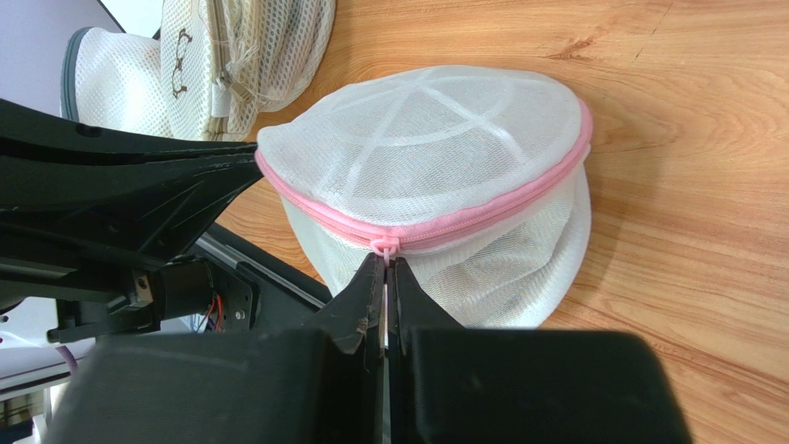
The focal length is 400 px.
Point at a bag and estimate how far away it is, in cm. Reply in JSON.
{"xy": [242, 45], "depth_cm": 27.4}
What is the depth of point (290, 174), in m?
0.164
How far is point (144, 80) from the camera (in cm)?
38.6
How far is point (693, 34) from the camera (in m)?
0.183
